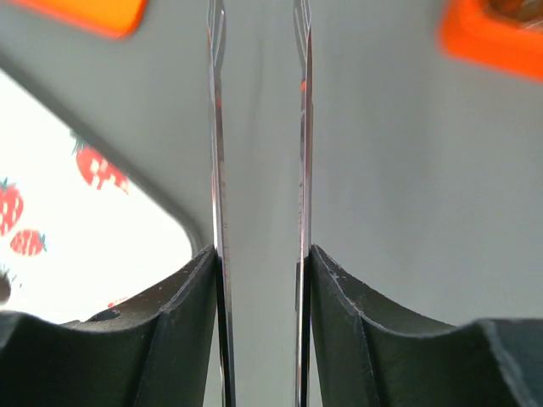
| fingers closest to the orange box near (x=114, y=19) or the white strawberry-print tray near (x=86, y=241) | the white strawberry-print tray |
